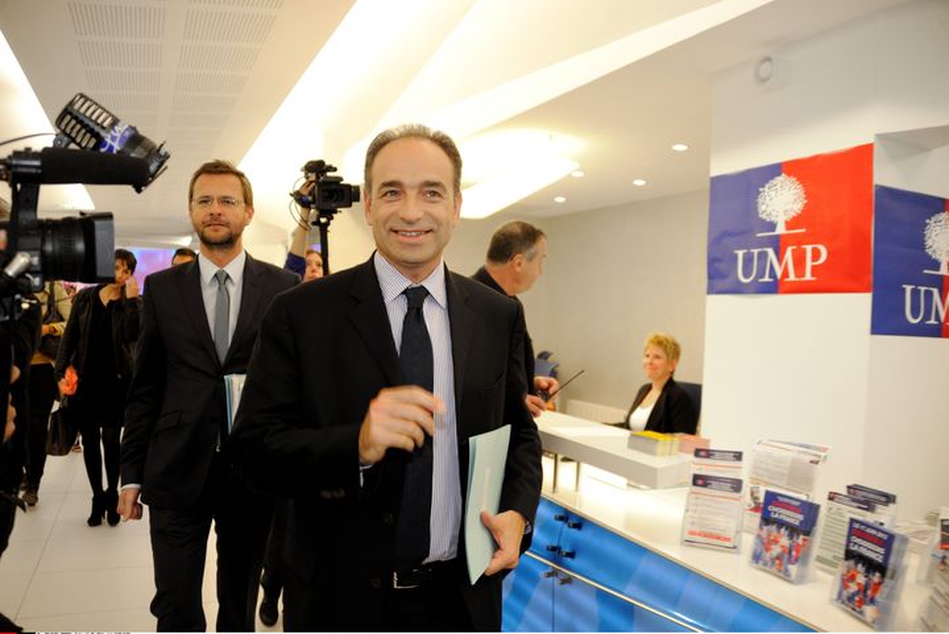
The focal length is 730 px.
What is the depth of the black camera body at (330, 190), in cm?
282.4
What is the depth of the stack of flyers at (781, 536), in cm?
213.5
